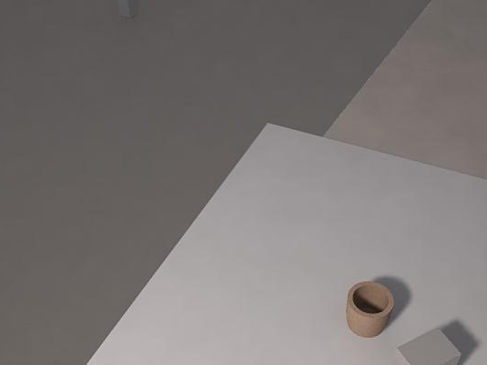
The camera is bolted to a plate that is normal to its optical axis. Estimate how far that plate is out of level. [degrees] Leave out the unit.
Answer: 49
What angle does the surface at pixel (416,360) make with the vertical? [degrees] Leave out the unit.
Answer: 90
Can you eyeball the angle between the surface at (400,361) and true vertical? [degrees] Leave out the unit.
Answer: 1
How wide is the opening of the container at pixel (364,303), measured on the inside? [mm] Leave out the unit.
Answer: 32
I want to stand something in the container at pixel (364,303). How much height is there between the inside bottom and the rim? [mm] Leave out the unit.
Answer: 31
